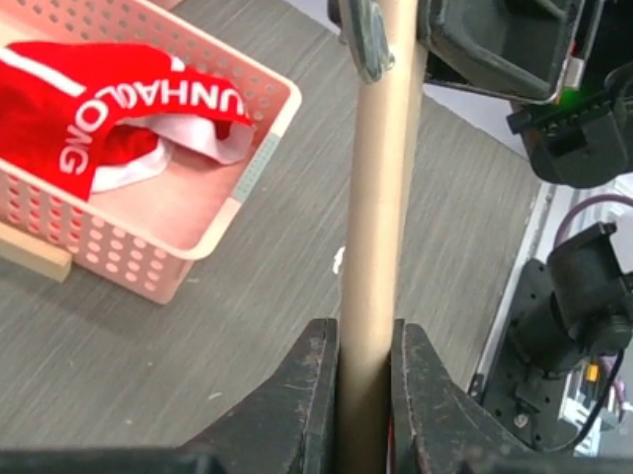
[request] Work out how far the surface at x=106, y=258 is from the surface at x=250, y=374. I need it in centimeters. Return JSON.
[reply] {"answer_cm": 13.3}
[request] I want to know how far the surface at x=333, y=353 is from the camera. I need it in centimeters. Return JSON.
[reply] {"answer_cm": 12.5}
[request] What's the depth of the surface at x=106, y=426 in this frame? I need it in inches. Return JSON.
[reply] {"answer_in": 17.8}
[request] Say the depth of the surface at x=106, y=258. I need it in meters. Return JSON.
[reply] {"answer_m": 0.486}
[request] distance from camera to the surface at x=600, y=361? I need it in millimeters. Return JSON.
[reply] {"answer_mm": 639}
